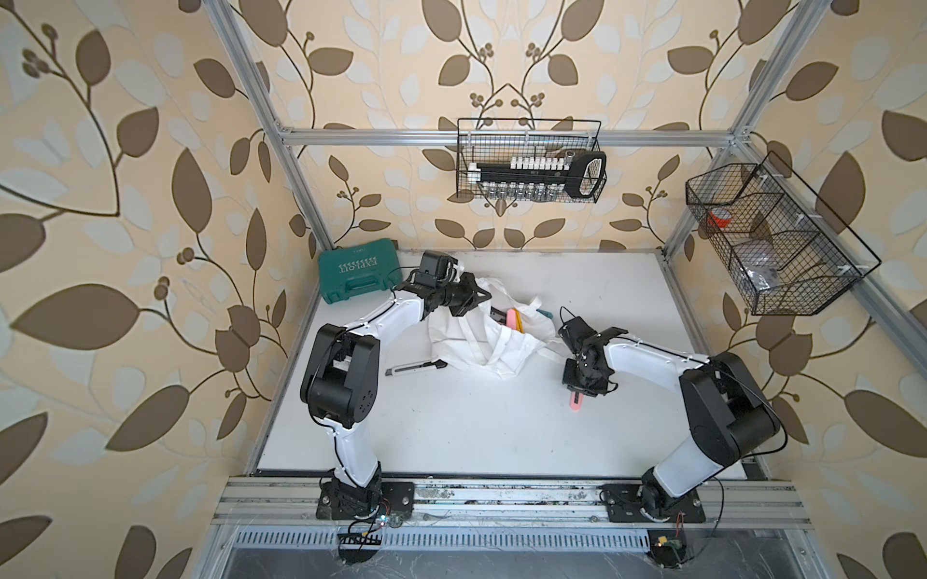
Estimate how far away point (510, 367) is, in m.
0.925
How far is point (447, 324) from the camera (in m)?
1.013
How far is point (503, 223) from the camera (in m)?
1.175
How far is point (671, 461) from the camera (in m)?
0.602
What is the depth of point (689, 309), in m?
1.133
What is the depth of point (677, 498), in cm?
62.8
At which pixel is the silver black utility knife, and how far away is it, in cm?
(421, 365), 95.5 cm
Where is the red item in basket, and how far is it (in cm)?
(720, 216), 88.7 cm
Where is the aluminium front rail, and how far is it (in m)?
(733, 504), 0.763 m
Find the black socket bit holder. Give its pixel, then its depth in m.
(518, 179), 0.870 m
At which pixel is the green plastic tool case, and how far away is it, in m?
(372, 266), 1.122 m
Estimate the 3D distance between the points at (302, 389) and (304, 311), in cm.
69.4
